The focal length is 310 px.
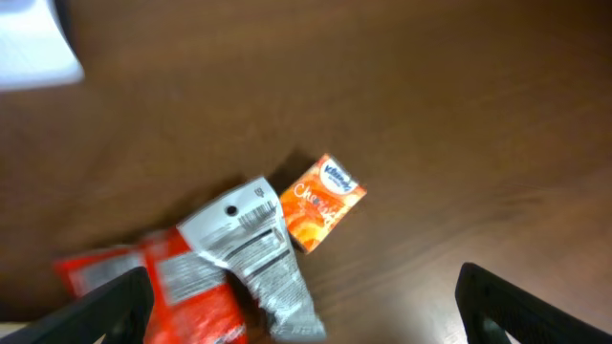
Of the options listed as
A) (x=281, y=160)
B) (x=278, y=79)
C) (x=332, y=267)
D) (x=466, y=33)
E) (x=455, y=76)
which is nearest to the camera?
(x=332, y=267)

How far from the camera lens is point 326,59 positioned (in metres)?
0.359

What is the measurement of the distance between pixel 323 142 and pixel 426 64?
18.2 centimetres

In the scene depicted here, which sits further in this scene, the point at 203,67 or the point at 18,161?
the point at 203,67

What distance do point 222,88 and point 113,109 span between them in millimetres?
103

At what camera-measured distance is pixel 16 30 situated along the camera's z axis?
22.8 centimetres

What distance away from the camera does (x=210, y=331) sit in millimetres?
219

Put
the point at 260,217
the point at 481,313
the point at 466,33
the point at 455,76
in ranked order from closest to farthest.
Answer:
the point at 481,313, the point at 260,217, the point at 455,76, the point at 466,33

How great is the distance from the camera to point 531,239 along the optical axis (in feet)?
1.141

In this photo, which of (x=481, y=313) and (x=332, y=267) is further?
(x=332, y=267)

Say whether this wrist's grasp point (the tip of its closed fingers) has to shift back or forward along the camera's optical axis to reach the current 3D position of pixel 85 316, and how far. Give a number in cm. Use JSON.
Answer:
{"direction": "back", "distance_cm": 2.8}

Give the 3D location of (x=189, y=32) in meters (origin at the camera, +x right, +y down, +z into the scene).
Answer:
(-0.126, -0.150, 0.331)

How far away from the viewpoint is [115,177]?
27.3 centimetres

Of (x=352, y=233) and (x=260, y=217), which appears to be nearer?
(x=260, y=217)

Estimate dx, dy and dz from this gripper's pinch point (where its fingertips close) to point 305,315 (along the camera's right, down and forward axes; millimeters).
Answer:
(0, 80, 151)

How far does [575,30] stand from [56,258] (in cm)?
72.3

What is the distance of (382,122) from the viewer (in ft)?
1.149

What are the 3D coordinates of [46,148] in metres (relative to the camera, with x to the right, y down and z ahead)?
(-0.227, -0.021, 0.268)

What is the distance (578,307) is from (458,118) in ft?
0.798

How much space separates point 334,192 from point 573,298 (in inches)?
11.76

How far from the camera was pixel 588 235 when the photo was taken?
1.205ft

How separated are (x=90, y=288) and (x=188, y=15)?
281 millimetres

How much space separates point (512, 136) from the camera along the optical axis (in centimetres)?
38.8

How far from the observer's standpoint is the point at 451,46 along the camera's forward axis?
410 millimetres

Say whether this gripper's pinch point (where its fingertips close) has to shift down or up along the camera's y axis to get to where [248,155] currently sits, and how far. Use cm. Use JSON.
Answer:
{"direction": "up", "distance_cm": 5.1}

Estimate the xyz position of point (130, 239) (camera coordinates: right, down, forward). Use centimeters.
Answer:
(-15.0, 5.7, 26.2)

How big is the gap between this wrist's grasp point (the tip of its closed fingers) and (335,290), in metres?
0.206
